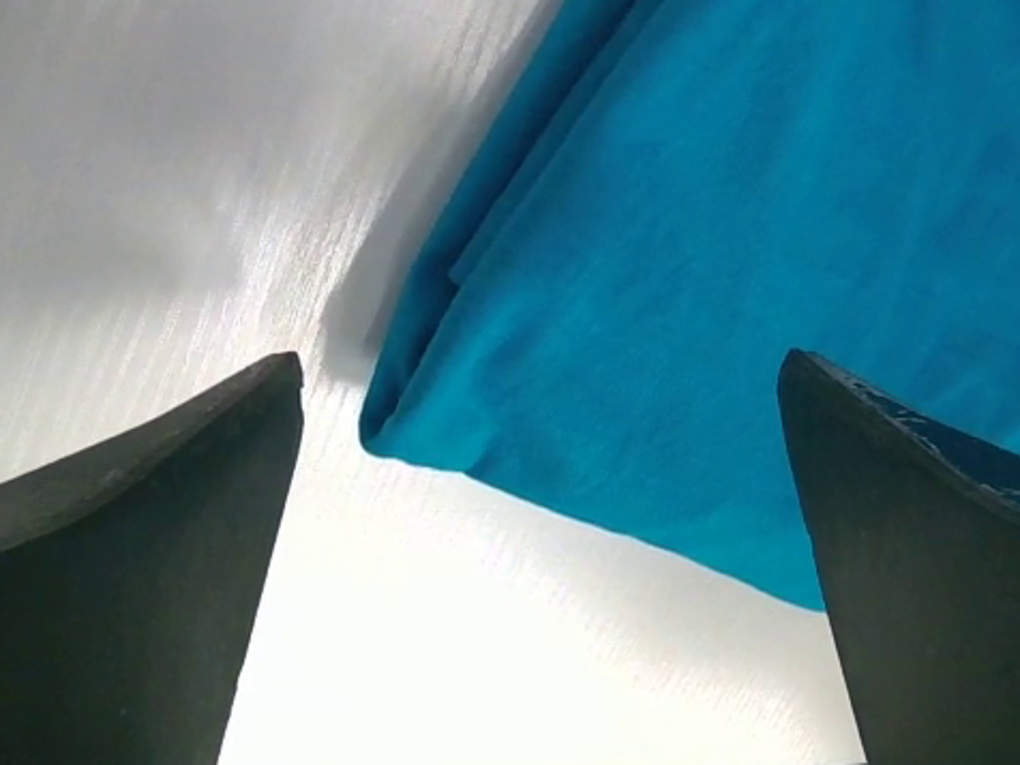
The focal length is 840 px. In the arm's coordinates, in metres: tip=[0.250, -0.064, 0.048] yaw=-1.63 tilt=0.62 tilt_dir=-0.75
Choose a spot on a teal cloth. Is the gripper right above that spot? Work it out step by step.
Teal cloth: pixel (868, 99)
Spot straight below the gripper: (502, 330)
Error right in the image ≈ 0.090 m
Error up in the image ≈ 0.036 m
Image right, in the arm's axes = (cos(yaw), sin(yaw)) = (cos(-1.63), sin(-1.63)) = (-0.059, -0.998)
Image up, in the arm's axes = (-sin(yaw), cos(yaw)) = (0.998, -0.059)
Move = error right × image right + error up × image up = 0.090 × (-0.059, -0.998) + 0.036 × (0.998, -0.059) = (0.031, -0.092) m
New position = tip + move = (0.250, -0.064) + (0.031, -0.092) = (0.281, -0.156) m
Length of the move = √(0.031² + (-0.092)²) = 0.097 m
Lined up (within 0.02 m)? 0.097 ≥ 0.02, so no
